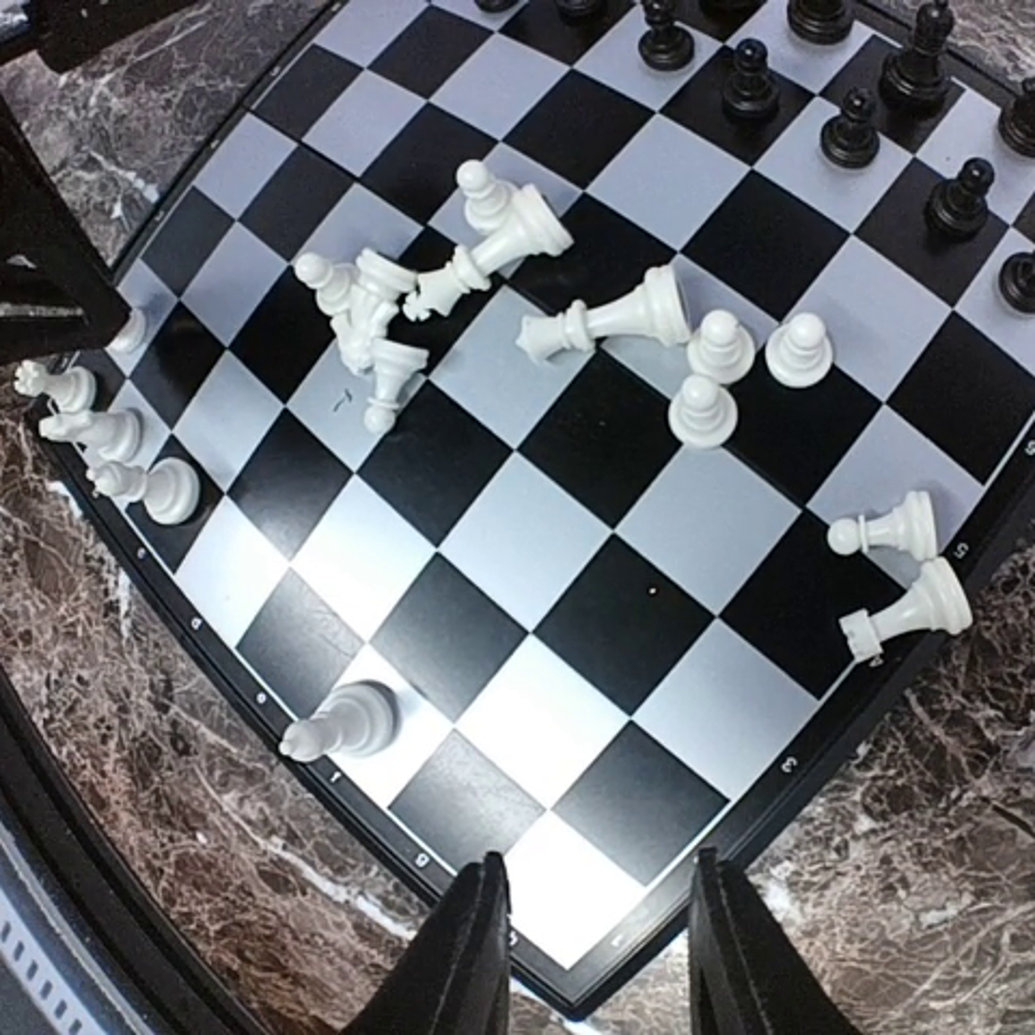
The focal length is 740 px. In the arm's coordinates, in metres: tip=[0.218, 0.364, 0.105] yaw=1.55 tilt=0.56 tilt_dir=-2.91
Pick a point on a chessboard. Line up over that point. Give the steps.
Chessboard: pixel (596, 609)
Spot straight below the gripper: (650, 768)
Offset right in the picture ≈ -0.014 m
Offset up in the picture ≈ 0.038 m
Picture right, in the arm's axes = (cos(yaw), sin(yaw)) = (cos(1.55), sin(1.55)) = (0.021, 1.000)
Picture up, in the arm's axes = (-sin(yaw), cos(yaw)) = (-1.000, 0.021)
Move = offset right × picture right + offset up × picture up = -0.014 × (0.021, 1.000) + 0.038 × (-1.000, 0.021) = (-0.038, -0.013) m
New position = tip + move = (0.218, 0.364) + (-0.038, -0.013) = (0.180, 0.351) m
Distance to move = √((-0.038)² + (-0.013)²) = 0.040 m
Lined up before moving (within 0.02 m)? 0.040 ≥ 0.02, so no
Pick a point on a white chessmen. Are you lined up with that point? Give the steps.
White chessmen: pixel (801, 346)
Spot straight below the gripper: (650, 768)
Offset right in the picture ≈ 0.035 m
Offset up in the picture ≈ 0.094 m
Picture right, in the arm's axes = (cos(yaw), sin(yaw)) = (cos(1.55), sin(1.55)) = (0.021, 1.000)
Picture up, in the arm's axes = (-sin(yaw), cos(yaw)) = (-1.000, 0.021)
Move = offset right × picture right + offset up × picture up = 0.035 × (0.021, 1.000) + 0.094 × (-1.000, 0.021) = (-0.093, 0.037) m
New position = tip + move = (0.218, 0.364) + (-0.093, 0.037) = (0.125, 0.401) m
Distance to move = √((-0.093)² + 0.037²) = 0.100 m
Lined up (within 0.02 m)? 0.100 ≥ 0.02, so no
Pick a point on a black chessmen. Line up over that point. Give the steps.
Black chessmen: pixel (1031, 119)
Spot straight below the gripper: (650, 768)
Offset right in the picture ≈ 0.105 m
Offset up in the picture ≈ 0.160 m
Picture right, in the arm's axes = (cos(yaw), sin(yaw)) = (cos(1.55), sin(1.55)) = (0.021, 1.000)
Picture up, in the arm's axes = (-sin(yaw), cos(yaw)) = (-1.000, 0.021)
Move = offset right × picture right + offset up × picture up = 0.105 × (0.021, 1.000) + 0.160 × (-1.000, 0.021) = (-0.158, 0.108) m
New position = tip + move = (0.218, 0.364) + (-0.158, 0.108) = (0.060, 0.472) m
Distance to move = √((-0.158)² + 0.108²) = 0.191 m
Lined up before moving (within 0.02 m)? 0.191 ≥ 0.02, so no
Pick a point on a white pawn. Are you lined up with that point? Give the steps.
White pawn: pixel (934, 602)
Spot straight below the gripper: (650, 768)
Offset right in the picture ≈ 0.063 m
Offset up in the picture ≈ 0.038 m
Picture right, in the arm's axes = (cos(yaw), sin(yaw)) = (cos(1.55), sin(1.55)) = (0.021, 1.000)
Picture up, in the arm's axes = (-sin(yaw), cos(yaw)) = (-1.000, 0.021)
Move = offset right × picture right + offset up × picture up = 0.063 × (0.021, 1.000) + 0.038 × (-1.000, 0.021) = (-0.037, 0.064) m
New position = tip + move = (0.218, 0.364) + (-0.037, 0.064) = (0.181, 0.428) m
Distance to move = √((-0.037)² + 0.064²) = 0.074 m
Lined up (within 0.02 m)? 0.074 ≥ 0.02, so no
